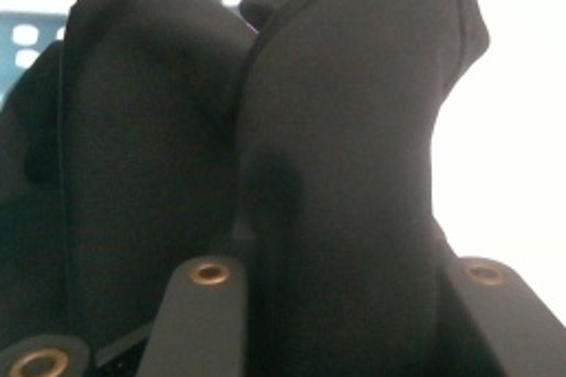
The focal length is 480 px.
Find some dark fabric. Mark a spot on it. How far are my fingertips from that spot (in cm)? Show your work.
Where the fingertips would meet: at (314, 201), depth ≈ 11.4 cm
Dark fabric: at (364, 49), depth ≈ 8.3 cm
Forward = object depth - fingertip depth = 8.3 - 11.4 = -3.1 cm
Right of the fingertips ≈ 0.6 cm
Down from the fingertips ≈ -2.8 cm
Straight-line distance = √(forward² + right² + down²) = √((-3.1)² + 0.6² + (-2.8)²) = 4.2 cm
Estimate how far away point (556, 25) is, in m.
0.391
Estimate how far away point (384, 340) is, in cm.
7.0
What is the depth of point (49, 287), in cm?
16.2
